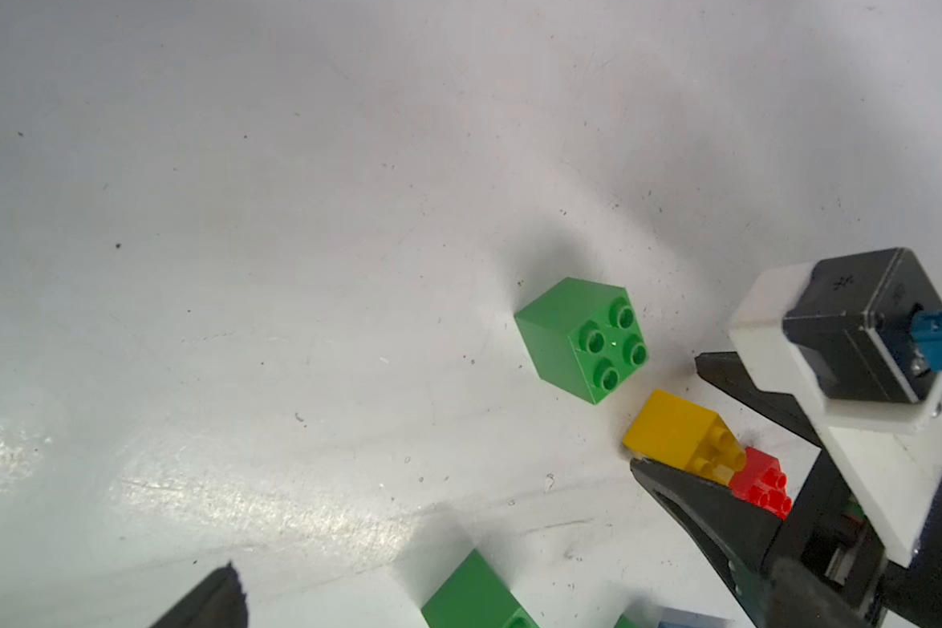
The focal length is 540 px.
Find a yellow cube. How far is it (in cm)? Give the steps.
Position in the image: (677, 433)
Opposite edges: (677, 468), (702, 407)
Span in the image = √((702 - 677)² + (468 - 407)²) = 66 px
Physical span ≈ 2.9 cm
Depth = focal length · physical span / span in the image = 540 · 2.9 / 66 = 23.7 cm
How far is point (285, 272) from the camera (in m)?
0.182
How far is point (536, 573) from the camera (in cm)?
25.3
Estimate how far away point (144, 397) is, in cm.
16.7
